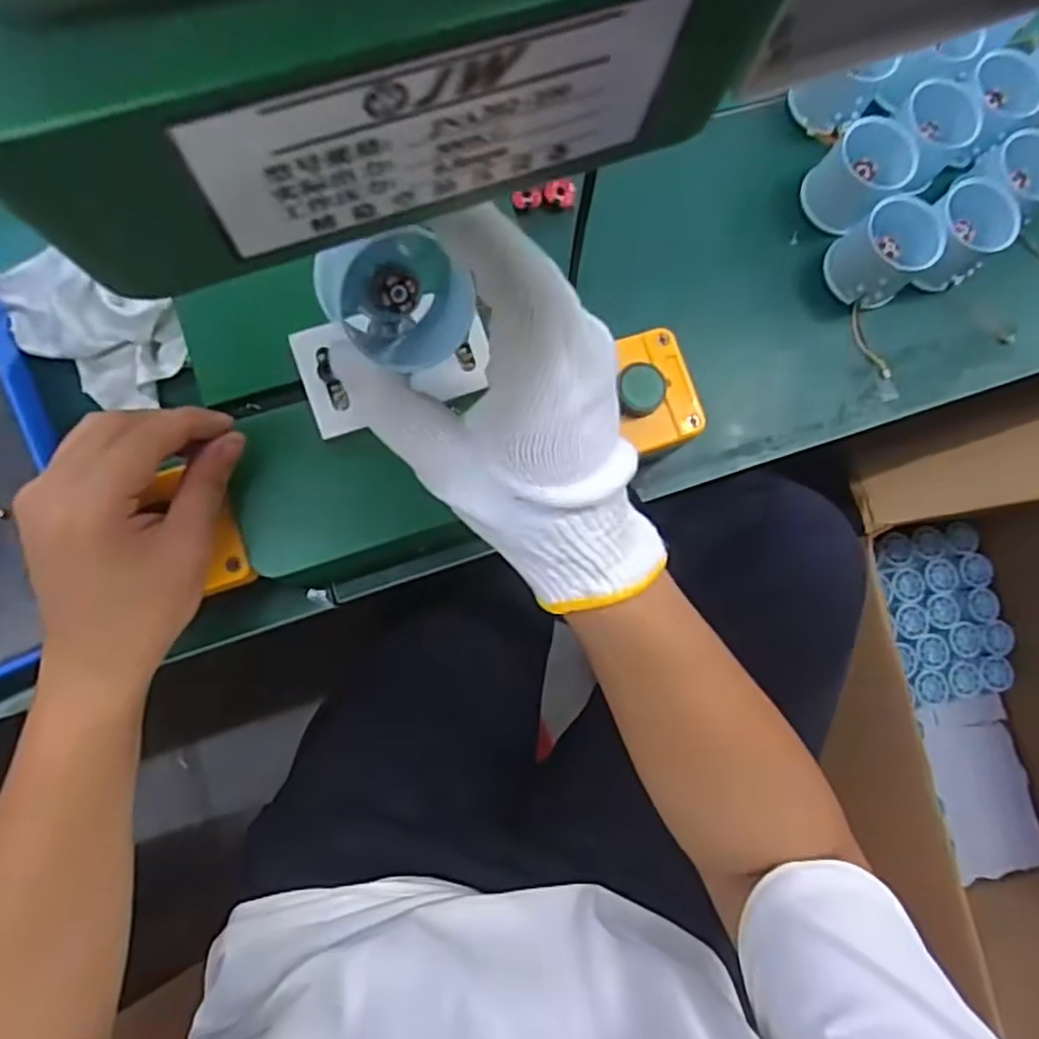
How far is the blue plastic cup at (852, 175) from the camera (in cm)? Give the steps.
Endpoints: (810, 222), (905, 128)
Physical size ≈ 9.0 cm
Size in the image = √((905 − 810)² + (222 − 128)²) = 134 px
Focal length ≈ 700 px
Depth = focal length × physical size ÷ size in the image = 700 × 9.0 ÷ 134 = 47.0 cm
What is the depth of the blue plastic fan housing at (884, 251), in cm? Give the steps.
Endpoints: (832, 294), (936, 212)
Physical size ≈ 8.8 cm
Size in the image = √((936 − 832)² + (294 − 212)²) = 132 px
Depth = focal length × physical size ÷ size in the image = 700 × 8.8 ÷ 132 = 46.7 cm
